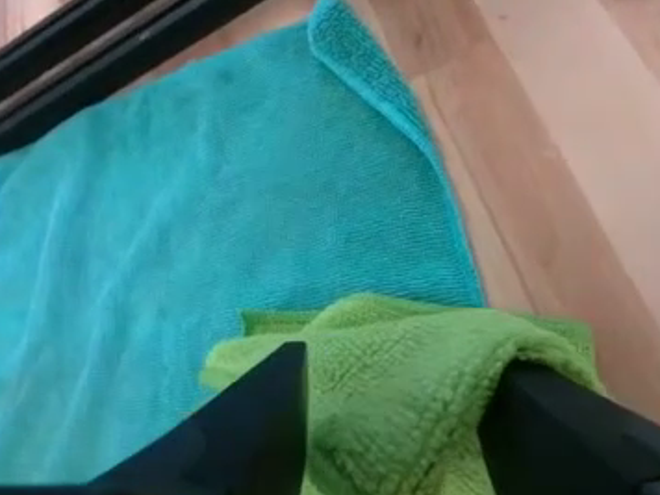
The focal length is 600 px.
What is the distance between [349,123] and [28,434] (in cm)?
22.1

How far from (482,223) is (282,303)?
92 mm

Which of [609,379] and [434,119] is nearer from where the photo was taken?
[609,379]

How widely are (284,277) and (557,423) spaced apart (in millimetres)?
202

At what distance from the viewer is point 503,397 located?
0.087 meters

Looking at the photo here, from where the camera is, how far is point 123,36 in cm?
36.1

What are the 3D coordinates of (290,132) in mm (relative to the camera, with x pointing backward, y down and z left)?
(-296, -56, 20)

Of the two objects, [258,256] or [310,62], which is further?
[310,62]

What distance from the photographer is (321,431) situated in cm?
10.1

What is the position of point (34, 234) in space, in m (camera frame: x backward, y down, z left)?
(-0.349, -0.007, 0.173)

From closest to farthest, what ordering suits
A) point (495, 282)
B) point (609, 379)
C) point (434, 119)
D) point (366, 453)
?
point (366, 453) < point (609, 379) < point (495, 282) < point (434, 119)

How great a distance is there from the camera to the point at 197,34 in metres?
0.350

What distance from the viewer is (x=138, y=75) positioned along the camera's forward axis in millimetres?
363

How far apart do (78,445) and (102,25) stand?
0.256 meters

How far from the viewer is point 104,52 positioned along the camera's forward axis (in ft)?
1.196

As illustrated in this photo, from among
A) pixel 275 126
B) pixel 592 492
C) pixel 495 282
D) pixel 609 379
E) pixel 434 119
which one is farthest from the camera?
pixel 275 126

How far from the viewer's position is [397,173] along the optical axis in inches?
10.32

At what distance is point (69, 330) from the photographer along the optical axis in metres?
0.311

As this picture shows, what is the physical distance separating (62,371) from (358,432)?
0.832ft

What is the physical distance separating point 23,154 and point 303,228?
217mm

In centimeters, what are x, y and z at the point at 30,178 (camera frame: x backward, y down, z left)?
(-36.7, -4.2, 18.3)

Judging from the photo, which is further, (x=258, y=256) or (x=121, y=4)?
(x=121, y=4)

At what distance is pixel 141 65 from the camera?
0.360 metres
